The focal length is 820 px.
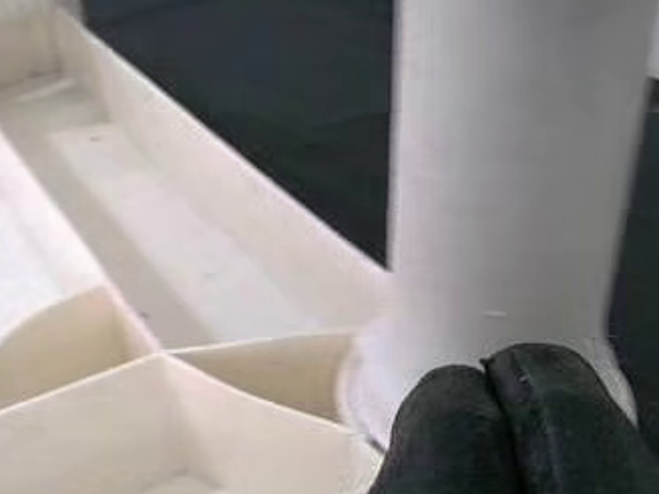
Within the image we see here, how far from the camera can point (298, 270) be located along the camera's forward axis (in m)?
0.23

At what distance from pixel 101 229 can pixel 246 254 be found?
0.05 meters

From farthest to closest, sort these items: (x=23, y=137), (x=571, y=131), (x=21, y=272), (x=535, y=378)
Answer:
1. (x=23, y=137)
2. (x=21, y=272)
3. (x=571, y=131)
4. (x=535, y=378)

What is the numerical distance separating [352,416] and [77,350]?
0.246ft

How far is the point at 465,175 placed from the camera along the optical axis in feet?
0.40

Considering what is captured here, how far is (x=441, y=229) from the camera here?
0.13 meters

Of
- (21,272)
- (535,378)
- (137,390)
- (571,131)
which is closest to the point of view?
(535,378)

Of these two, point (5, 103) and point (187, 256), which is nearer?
point (187, 256)

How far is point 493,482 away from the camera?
6.4 cm

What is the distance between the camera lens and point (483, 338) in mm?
130

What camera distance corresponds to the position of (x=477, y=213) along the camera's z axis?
0.12 metres

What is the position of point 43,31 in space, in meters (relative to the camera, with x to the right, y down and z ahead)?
(-0.118, -0.089, 0.368)

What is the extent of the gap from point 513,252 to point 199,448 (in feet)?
0.30

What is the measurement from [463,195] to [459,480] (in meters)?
0.06

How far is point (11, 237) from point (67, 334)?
0.325 ft

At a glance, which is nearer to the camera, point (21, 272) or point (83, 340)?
point (83, 340)

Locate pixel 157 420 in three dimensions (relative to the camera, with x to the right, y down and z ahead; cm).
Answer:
(-3.6, 3.8, 17.9)

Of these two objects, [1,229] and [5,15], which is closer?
[1,229]

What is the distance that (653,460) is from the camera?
69mm

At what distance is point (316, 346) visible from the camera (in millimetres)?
182

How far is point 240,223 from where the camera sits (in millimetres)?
259

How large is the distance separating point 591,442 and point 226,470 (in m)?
0.13

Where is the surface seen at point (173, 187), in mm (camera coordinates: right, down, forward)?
(-53, -20, 299)
